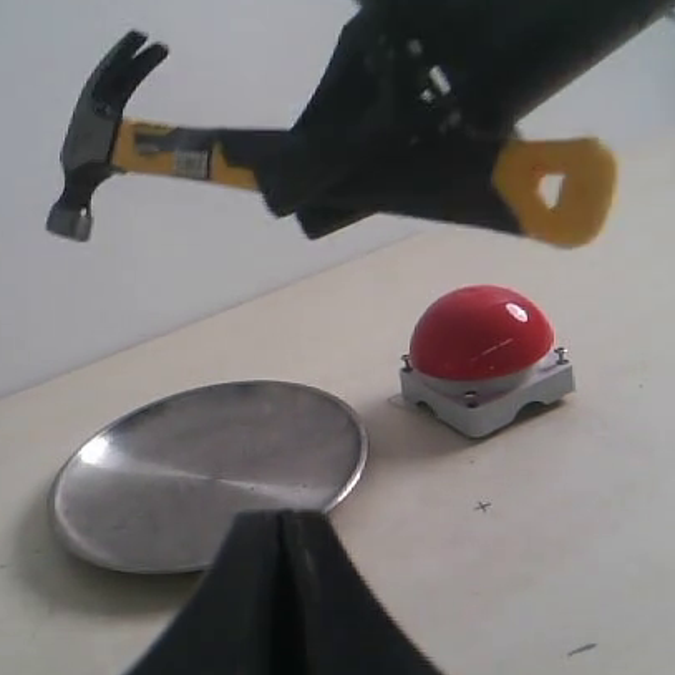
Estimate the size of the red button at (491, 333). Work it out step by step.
Real size ≈ 8.6 cm
Edge pixels: (413, 333), (553, 333)
Apparent size = 553 - 413 = 140 px
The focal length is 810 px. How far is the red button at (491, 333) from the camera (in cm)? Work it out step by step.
Depth = focal length * real size / apparent size = 810 * 8.6 / 140 = 49.8 cm
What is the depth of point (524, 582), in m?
0.396
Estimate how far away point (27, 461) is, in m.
0.595
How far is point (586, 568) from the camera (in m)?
0.398
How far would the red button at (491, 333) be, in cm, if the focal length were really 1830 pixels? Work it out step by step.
Depth = focal length * real size / apparent size = 1830 * 8.6 / 140 = 112.4 cm
